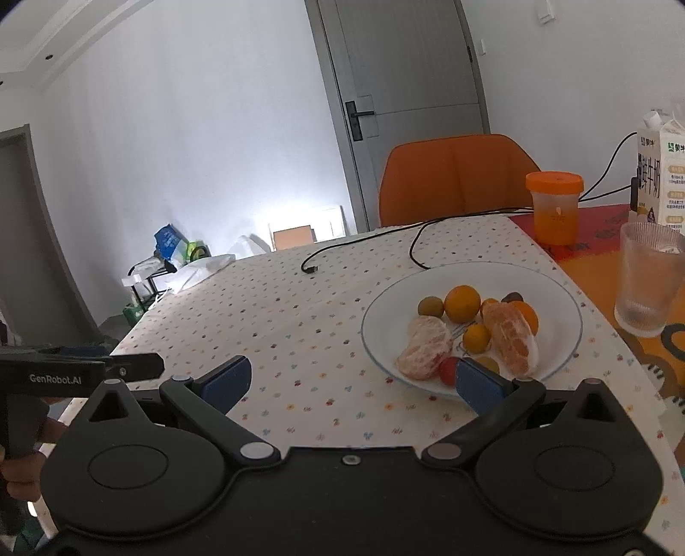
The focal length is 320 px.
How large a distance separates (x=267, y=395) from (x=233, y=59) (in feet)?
6.306

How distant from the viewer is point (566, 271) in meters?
0.362

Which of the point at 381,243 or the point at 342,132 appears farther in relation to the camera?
the point at 342,132

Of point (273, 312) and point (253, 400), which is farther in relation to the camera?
point (273, 312)

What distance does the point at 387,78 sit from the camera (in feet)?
4.866

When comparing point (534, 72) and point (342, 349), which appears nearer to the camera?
point (342, 349)

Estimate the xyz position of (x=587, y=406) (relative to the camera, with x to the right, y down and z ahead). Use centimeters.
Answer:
(6.5, 3.4, 6.6)

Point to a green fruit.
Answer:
(430,306)

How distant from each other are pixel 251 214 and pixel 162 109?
3.130ft

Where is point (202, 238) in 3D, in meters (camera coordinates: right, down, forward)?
(-0.988, -0.290, 1.940)

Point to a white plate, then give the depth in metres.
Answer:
(552, 295), 0.270 metres

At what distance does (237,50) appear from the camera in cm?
140.8

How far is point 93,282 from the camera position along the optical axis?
2.120 m

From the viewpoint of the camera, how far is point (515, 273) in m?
0.320

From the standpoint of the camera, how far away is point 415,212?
2.572 feet

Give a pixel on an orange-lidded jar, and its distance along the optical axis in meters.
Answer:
(555, 208), 0.408 meters

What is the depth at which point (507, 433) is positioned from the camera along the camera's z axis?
0.062 metres

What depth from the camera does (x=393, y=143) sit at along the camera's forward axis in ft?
5.401

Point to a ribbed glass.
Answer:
[649, 285]

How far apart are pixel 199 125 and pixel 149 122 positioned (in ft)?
1.334

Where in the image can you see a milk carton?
(662,175)

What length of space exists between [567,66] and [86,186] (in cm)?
295.9
